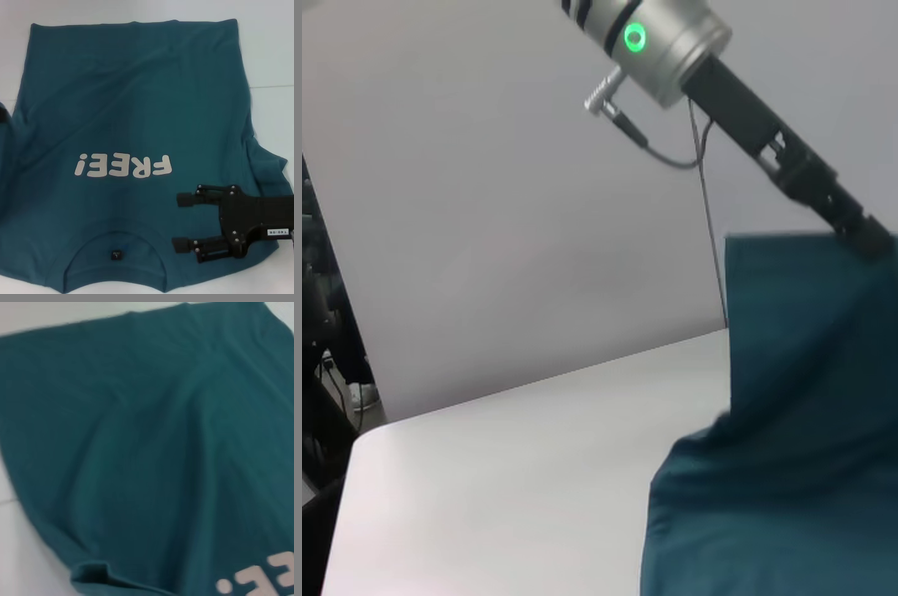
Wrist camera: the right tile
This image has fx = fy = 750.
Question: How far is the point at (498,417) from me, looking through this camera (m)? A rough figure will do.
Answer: 0.75 m

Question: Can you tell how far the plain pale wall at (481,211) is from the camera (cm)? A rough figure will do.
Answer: 80 cm

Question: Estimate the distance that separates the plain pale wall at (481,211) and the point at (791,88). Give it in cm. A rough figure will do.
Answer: 37 cm

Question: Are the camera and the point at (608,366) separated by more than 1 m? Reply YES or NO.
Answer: NO

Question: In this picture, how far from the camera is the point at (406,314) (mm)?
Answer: 815 mm

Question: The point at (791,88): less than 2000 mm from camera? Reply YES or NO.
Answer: YES

